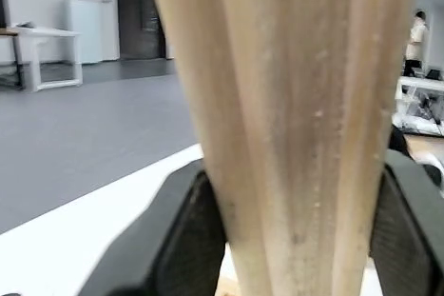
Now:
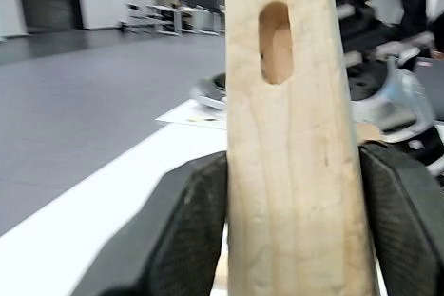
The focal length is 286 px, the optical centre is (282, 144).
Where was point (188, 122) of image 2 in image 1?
hidden
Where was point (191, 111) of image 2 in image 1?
hidden
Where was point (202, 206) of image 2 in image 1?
on the gripper
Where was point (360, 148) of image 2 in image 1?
on the gripper
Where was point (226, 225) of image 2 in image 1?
on the gripper
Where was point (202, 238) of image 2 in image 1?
on the gripper
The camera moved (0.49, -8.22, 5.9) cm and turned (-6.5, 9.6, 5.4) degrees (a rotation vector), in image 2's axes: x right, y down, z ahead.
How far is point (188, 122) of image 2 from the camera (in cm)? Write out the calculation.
Match in image 1: hidden, so can't triangulate
Depth by eye: about 86.9 cm
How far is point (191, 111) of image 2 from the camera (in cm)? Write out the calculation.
Match in image 1: hidden, so can't triangulate
Depth by eye: about 94.7 cm
